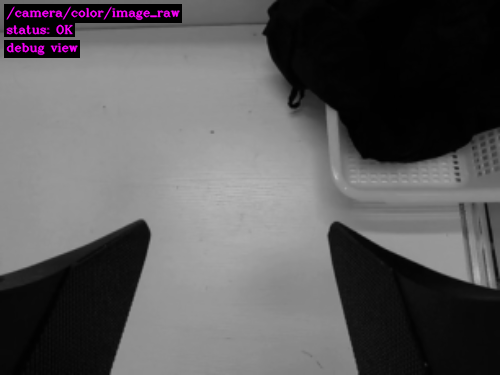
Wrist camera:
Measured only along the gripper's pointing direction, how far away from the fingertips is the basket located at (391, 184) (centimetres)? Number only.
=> 23.0
